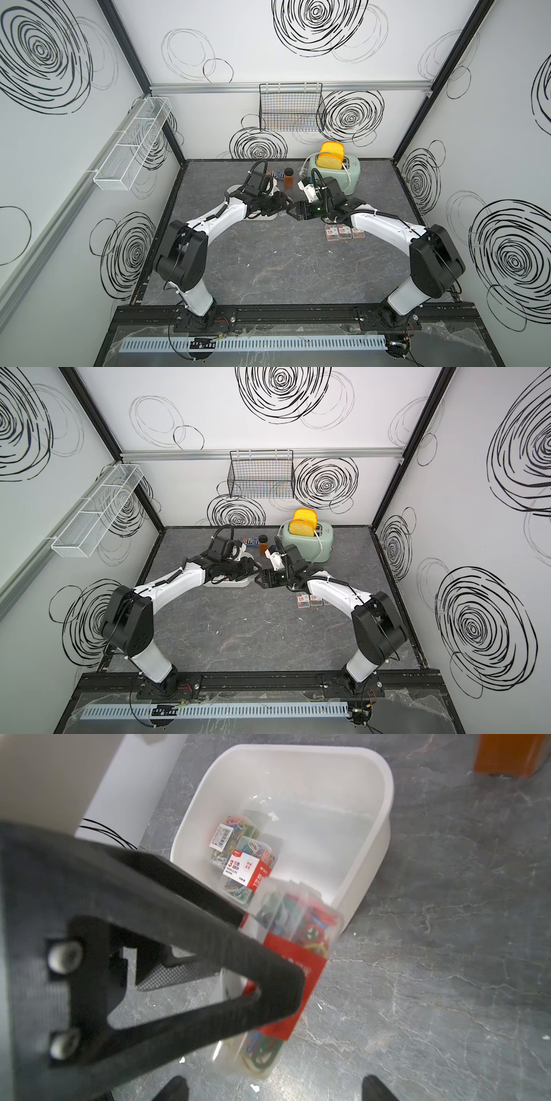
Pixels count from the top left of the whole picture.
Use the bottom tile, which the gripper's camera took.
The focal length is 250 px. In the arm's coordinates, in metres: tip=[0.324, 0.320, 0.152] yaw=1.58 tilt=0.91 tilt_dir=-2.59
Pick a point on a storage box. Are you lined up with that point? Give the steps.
Storage box: at (383, 812)
Where the gripper would land if lowered straight down: (372, 1048)
Offset right in the image: about 0.037 m
Offset up in the image: about 0.153 m
Image right, in the arm's axes = (cos(yaw), sin(yaw)) = (cos(1.58), sin(1.58)) = (-0.009, 1.000)
Image up, in the arm's axes = (-sin(yaw), cos(yaw)) = (-1.000, -0.009)
Move = offset right * image right + offset up * image up = 0.037 * (-0.009, 1.000) + 0.153 * (-1.000, -0.009) = (-0.153, 0.036) m
New position = tip + move = (0.324, 0.320) + (-0.153, 0.036) = (0.171, 0.356) m
Distance to move = sqrt((-0.153)^2 + 0.036^2) = 0.157 m
Lined up (within 0.02 m)? 0.157 >= 0.02, so no
